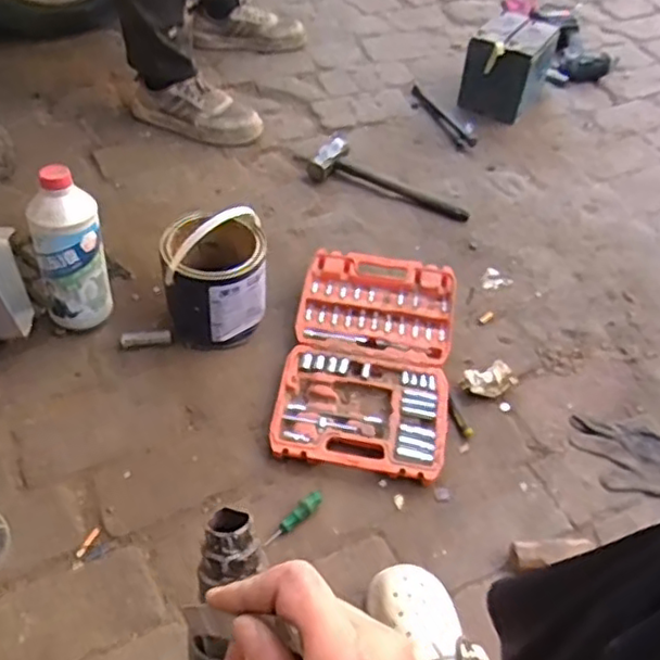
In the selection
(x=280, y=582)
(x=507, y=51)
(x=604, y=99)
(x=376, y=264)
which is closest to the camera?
(x=280, y=582)

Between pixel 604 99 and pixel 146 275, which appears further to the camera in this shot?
pixel 604 99

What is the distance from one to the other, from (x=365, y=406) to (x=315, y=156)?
1.950ft

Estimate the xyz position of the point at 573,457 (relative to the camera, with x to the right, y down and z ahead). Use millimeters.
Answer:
(363, 190, 1038)

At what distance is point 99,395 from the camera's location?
1.03 metres

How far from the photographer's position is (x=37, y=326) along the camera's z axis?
1.10 meters

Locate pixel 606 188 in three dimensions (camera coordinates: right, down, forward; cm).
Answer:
(59.1, -30.3, 148.9)

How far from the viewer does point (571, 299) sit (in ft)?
4.10

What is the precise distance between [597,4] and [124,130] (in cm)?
145.1

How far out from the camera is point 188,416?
1020mm

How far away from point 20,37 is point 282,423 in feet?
4.24

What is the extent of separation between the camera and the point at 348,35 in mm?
1809

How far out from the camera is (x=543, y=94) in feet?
5.53

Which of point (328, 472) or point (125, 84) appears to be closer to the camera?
point (328, 472)

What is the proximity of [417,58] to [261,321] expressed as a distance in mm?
967

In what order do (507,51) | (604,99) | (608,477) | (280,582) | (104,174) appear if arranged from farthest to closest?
(604,99)
(507,51)
(104,174)
(608,477)
(280,582)

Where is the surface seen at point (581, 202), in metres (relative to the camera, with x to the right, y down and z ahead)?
(0.525, -0.266, 1.454)

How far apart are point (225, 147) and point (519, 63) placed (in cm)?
66.8

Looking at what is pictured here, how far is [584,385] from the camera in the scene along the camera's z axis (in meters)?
1.13

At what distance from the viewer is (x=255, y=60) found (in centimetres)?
167.0

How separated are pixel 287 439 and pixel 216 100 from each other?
2.559ft

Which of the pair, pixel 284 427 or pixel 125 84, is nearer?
pixel 284 427

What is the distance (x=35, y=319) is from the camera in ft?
3.61
